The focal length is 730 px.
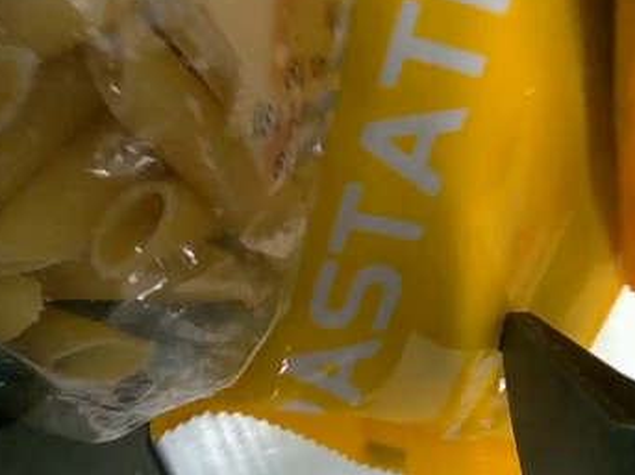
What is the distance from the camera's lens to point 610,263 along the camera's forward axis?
0.128m

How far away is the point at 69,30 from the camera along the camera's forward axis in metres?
0.069

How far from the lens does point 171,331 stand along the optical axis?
0.088 metres

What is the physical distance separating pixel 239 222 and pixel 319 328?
0.128 feet

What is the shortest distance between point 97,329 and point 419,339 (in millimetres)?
58

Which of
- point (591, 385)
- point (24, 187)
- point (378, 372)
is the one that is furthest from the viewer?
point (378, 372)

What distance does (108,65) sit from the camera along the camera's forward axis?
0.234 feet

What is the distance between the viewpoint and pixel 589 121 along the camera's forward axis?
4.30 inches

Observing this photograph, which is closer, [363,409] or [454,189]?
[454,189]

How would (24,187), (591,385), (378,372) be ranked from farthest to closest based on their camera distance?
(378,372)
(591,385)
(24,187)

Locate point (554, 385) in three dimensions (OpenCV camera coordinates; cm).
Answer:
(3.6, 2.3, 10.9)

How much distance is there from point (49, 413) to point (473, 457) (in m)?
0.090

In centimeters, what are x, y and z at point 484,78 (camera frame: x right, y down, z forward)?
(2.3, -2.2, 9.9)

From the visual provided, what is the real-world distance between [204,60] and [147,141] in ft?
0.034

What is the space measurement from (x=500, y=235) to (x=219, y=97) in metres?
0.056

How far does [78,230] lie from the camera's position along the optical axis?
7.8 cm

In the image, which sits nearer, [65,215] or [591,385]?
[65,215]

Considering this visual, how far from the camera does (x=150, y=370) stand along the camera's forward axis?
90 millimetres

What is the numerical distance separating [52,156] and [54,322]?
1.9cm

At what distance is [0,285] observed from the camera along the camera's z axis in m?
0.078

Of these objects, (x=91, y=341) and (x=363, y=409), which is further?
(x=363, y=409)

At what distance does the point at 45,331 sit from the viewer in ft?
0.269

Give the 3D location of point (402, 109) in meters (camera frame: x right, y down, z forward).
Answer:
(0.012, -0.018, 0.100)
